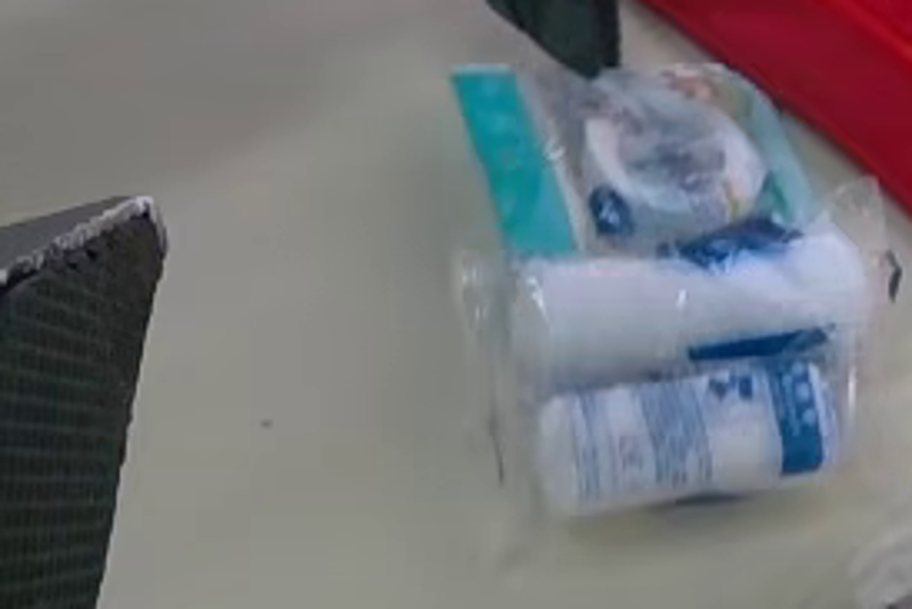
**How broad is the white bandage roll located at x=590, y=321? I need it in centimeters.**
approx. 2.6 centimeters

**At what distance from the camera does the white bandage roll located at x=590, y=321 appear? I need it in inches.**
approx. 11.9 inches

